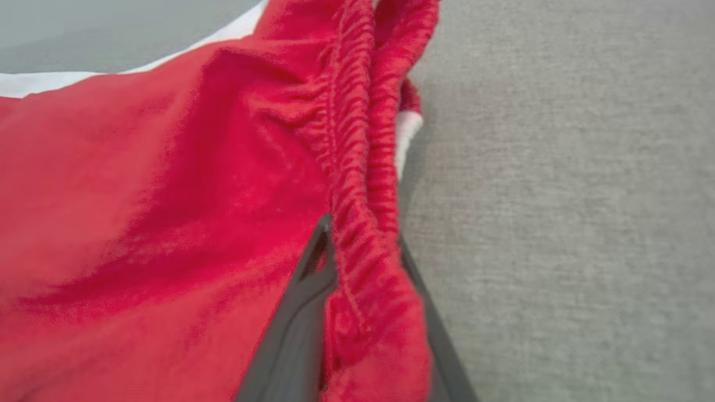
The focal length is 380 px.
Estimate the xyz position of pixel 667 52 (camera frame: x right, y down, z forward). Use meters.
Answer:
(0.112, -0.054, 0.133)

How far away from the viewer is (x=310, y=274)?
0.271ft

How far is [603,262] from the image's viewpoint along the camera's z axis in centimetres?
9.1

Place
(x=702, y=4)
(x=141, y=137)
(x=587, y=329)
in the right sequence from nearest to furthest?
(x=587, y=329) → (x=141, y=137) → (x=702, y=4)

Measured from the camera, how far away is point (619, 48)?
139 mm

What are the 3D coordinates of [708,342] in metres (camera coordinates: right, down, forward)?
(0.075, 0.030, 0.077)

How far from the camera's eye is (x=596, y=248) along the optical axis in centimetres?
9.4

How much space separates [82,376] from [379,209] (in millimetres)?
89

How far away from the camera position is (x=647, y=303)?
0.276 ft

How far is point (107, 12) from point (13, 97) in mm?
559

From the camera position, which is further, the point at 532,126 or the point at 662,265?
the point at 532,126

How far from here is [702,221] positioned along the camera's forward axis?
0.092 meters

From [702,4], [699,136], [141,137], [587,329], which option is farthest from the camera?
[702,4]

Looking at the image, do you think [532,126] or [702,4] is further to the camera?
[702,4]

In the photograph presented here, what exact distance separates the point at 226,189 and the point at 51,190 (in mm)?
72

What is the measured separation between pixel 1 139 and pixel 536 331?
209 mm

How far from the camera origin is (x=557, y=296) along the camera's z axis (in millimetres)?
89

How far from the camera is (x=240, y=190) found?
118mm

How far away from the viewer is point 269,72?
4.73 inches

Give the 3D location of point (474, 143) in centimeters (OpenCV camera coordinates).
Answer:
(3.7, -1.9, 12.2)

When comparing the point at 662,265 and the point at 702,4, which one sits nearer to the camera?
the point at 662,265

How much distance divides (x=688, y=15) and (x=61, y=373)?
0.813 feet

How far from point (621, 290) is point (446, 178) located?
53 mm
